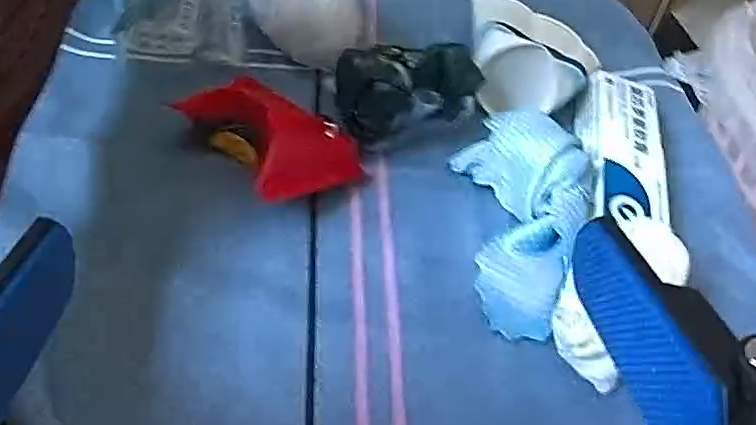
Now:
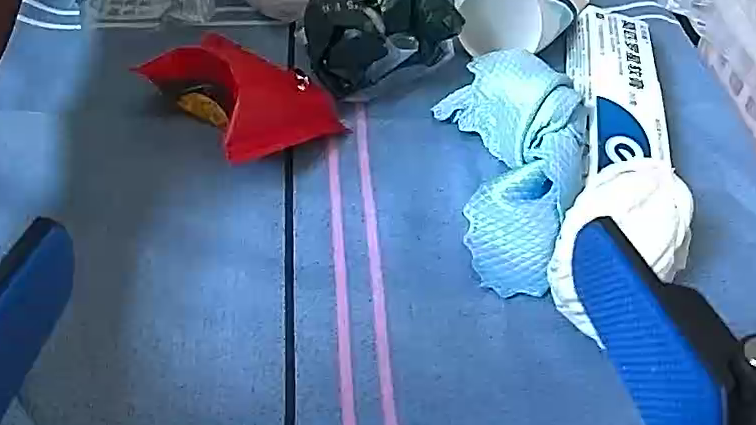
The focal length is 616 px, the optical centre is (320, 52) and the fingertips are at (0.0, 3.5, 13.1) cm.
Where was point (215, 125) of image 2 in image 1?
[244, 163]
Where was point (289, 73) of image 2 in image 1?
[316, 119]
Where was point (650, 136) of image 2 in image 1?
[651, 197]
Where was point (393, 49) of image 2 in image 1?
[418, 103]
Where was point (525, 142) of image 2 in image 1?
[536, 198]
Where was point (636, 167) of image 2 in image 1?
[637, 226]
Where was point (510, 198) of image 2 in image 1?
[520, 249]
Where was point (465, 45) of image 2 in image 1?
[482, 102]
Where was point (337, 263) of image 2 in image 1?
[357, 301]
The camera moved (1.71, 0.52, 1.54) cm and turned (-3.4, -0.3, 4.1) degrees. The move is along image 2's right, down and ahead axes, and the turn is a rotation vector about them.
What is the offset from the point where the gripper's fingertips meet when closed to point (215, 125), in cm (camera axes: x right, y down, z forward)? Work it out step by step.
In image 1: (244, 163)
Lens distortion: small
Without the rotation = (244, 163) rotated by (3.4, 0.3, -4.1) degrees = (255, 131)
Disparity in x = 255 − 215 = 40 px
Pixels from centre = 255 − 320 = -65 px
Depth = (focal length × move right − pixels from centre × move ahead) ÷ disparity = (616 × 1.71 − (-65) × 1.54) ÷ 40 = (1053.36 − (-100.1)) ÷ 40 = 1153.46 ÷ 40 = 28.8 cm
Right of the camera = (x − centre x) × depth ÷ focal length = (215 − 320) × 28.8 ÷ 616 = -4.9 cm
Down from the camera = (y − centre y) × depth ÷ focal length = (125 − 52) × 28.8 ÷ 616 = 3.4 cm
Offset = (right, down, depth) − fingertips = (-4.9, 3.4, 28.8) − (0.0, 3.5, 13.1) = (-4.9, -0.1, 15.7) cm
Between the fingers? no
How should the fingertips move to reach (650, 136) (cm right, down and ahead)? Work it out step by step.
In image 1: (651, 197)
Lens distortion: too large to triangulate
Depth ≈ 26.7 cm
Right of the camera ≈ 16.1 cm
Down from the camera ≈ 4.1 cm
Offset = (right, down, depth) − fingertips = (16.1, 4.1, 26.7) − (0.0, 3.5, 13.1) = (16.1, 0.6, 13.6) cm
Between the fingers? no
